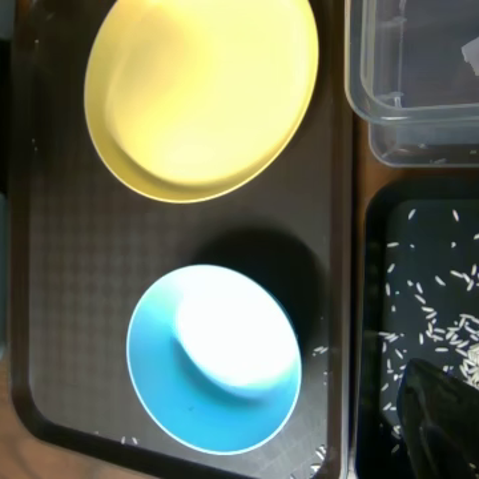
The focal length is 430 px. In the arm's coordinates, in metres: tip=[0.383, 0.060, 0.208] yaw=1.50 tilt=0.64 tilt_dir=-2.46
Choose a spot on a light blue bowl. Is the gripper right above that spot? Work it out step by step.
Light blue bowl: pixel (217, 398)
Going straight down, the gripper lands at: (327, 296)
Offset right in the picture ≈ -0.077 m
Offset up in the picture ≈ -0.079 m
Picture right, in the arm's axes = (cos(yaw), sin(yaw)) = (cos(1.50), sin(1.50)) = (0.071, 0.997)
Picture up, in the arm's axes = (-sin(yaw), cos(yaw)) = (-0.997, 0.071)
Move = offset right × picture right + offset up × picture up = -0.077 × (0.071, 0.997) + (-0.079) × (-0.997, 0.071) = (0.073, -0.082) m
Goal = tip + move = (0.383, 0.060) + (0.073, -0.082) = (0.456, -0.022) m
Distance to move = √(0.073² + (-0.082)²) = 0.110 m
Lined up (within 0.02 m)? 0.110 ≥ 0.02, so no
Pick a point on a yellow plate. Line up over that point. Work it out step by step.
Yellow plate: pixel (202, 68)
Going straight down, the gripper lands at: (327, 296)
Offset right in the picture ≈ -0.089 m
Offset up in the picture ≈ 0.167 m
Picture right, in the arm's axes = (cos(yaw), sin(yaw)) = (cos(1.50), sin(1.50)) = (0.071, 0.997)
Picture up, in the arm's axes = (-sin(yaw), cos(yaw)) = (-0.997, 0.071)
Move = offset right × picture right + offset up × picture up = -0.089 × (0.071, 0.997) + 0.167 × (-0.997, 0.071) = (-0.173, -0.077) m
Goal = tip + move = (0.383, 0.060) + (-0.173, -0.077) = (0.210, -0.017) m
Distance to move = √((-0.173)² + (-0.077)²) = 0.189 m
Lined up before the move (within 0.02 m)? 0.189 ≥ 0.02, so no
